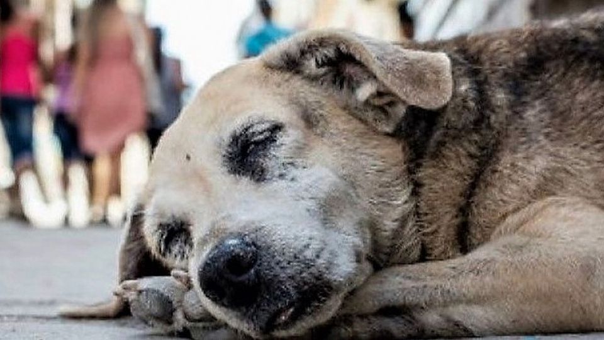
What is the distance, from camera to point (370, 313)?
4.53 meters

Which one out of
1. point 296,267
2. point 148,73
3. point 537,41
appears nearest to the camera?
point 296,267

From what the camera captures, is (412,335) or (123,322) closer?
(412,335)

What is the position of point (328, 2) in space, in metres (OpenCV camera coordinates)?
(0.22, -1.41, 13.11)

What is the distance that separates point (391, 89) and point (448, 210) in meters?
0.43

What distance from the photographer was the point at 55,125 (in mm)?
15547

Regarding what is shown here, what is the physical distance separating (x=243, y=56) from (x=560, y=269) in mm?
7934

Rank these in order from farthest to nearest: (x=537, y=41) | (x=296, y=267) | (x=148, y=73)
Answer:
(x=148, y=73) > (x=537, y=41) > (x=296, y=267)

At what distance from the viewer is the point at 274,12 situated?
1320 centimetres

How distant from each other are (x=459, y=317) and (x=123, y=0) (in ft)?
36.6

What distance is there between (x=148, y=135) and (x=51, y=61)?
1648 mm

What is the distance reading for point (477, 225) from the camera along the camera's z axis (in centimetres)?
490

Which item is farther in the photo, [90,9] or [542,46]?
[90,9]

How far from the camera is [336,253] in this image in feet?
15.1

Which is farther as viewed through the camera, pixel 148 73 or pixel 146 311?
pixel 148 73

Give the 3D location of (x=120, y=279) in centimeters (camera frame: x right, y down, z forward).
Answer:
(-65, 39, 557)

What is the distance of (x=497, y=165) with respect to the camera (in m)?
4.91

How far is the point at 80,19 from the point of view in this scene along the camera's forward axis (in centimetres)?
1544

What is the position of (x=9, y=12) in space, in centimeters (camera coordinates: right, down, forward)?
(-293, -157, 1562)

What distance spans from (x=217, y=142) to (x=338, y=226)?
19.9 inches

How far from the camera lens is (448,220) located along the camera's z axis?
4965 mm

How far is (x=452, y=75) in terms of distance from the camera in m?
5.06

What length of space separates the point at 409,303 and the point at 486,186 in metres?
0.59
